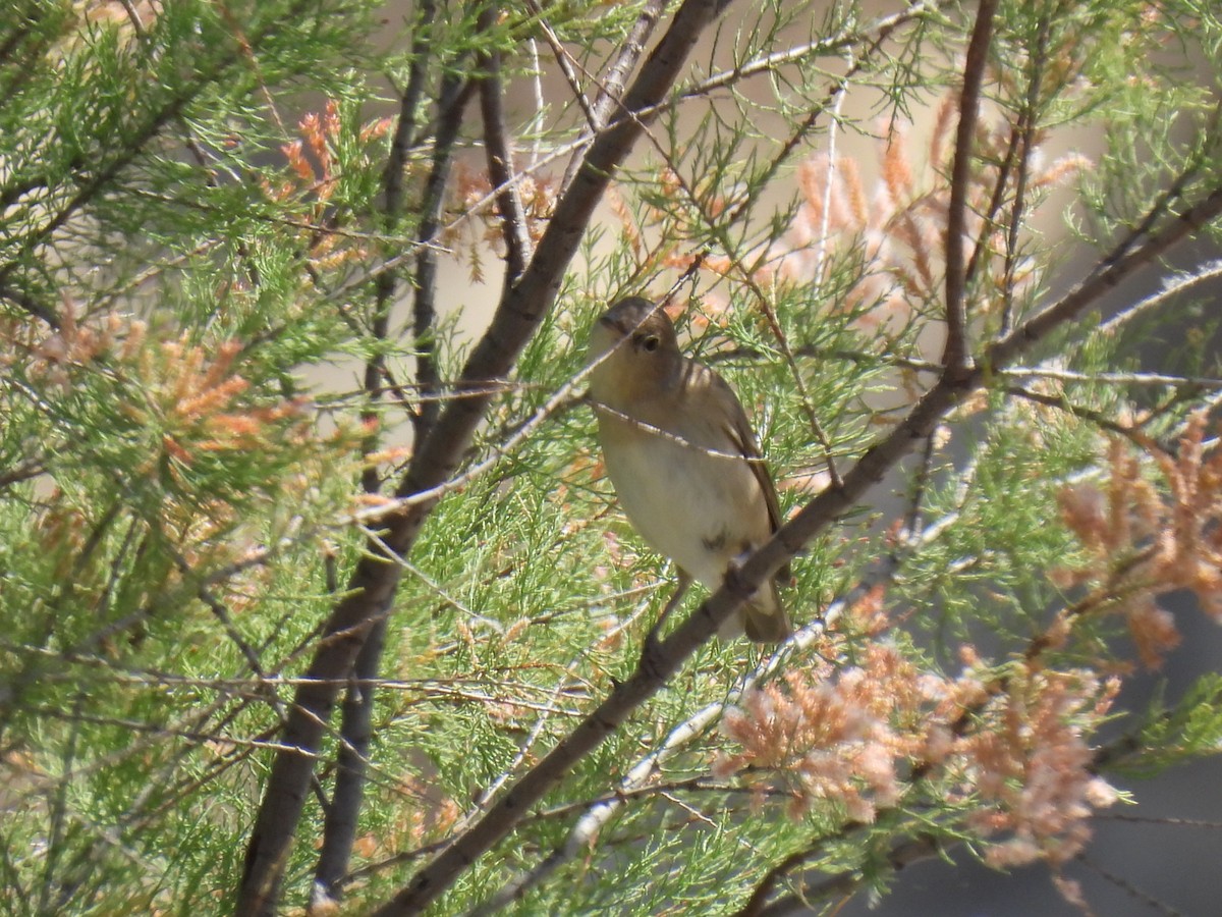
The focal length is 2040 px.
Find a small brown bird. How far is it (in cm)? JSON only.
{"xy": [682, 457], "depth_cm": 64.1}
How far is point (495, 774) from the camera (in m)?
0.620
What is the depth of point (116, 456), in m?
0.425
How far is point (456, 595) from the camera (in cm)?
58.7
